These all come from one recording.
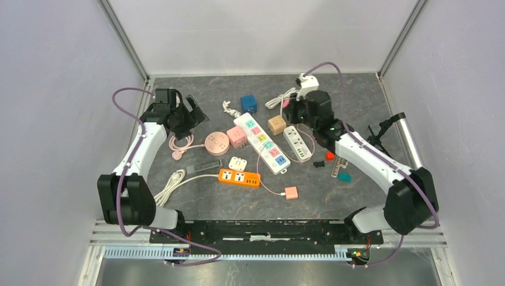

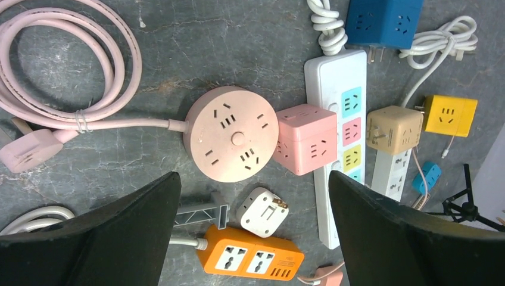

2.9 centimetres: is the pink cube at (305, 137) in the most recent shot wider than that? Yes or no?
yes
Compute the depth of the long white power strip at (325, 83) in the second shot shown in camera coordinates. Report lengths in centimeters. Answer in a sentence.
From where the picture was taken, the long white power strip at (325, 83) in the second shot shown is about 29.7 centimetres away.
